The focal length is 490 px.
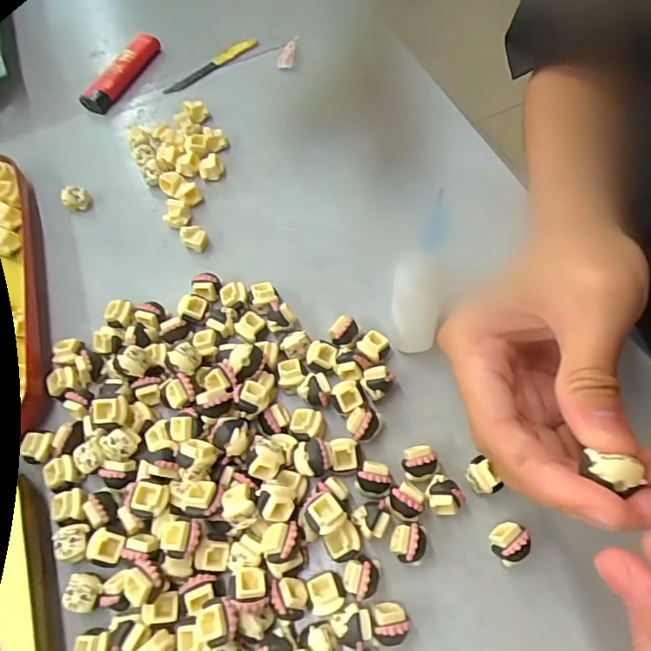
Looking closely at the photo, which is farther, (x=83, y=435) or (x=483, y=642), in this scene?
(x=83, y=435)

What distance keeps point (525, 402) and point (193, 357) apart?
151mm

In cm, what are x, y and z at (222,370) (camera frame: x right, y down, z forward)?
(-5.0, 2.1, 23.4)

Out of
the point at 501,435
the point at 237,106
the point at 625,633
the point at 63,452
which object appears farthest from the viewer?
the point at 237,106

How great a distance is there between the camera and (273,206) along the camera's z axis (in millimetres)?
307

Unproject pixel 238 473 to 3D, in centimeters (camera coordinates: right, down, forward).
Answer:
(-3.9, 6.7, 22.0)

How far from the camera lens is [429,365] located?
25.1 cm

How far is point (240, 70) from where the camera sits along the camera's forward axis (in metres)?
0.371

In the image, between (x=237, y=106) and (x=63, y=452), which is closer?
(x=63, y=452)

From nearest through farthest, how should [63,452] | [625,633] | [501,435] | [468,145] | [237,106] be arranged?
[501,435] < [625,633] < [63,452] < [468,145] < [237,106]

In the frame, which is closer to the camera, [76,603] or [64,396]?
[76,603]

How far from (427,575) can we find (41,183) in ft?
1.089

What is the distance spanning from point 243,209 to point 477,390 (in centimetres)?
20.1

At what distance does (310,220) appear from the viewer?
0.982 feet

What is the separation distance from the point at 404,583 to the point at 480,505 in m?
0.048

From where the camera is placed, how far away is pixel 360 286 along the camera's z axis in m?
0.280

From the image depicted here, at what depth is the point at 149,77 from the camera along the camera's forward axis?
373 mm

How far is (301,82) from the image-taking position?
1.140 ft

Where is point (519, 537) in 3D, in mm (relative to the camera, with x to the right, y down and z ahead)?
(80, 87, 200)

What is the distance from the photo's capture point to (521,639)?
0.647 feet

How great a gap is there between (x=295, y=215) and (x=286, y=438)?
14.2 centimetres

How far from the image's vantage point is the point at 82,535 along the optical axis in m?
0.213

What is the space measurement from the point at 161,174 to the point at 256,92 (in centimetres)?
10.2
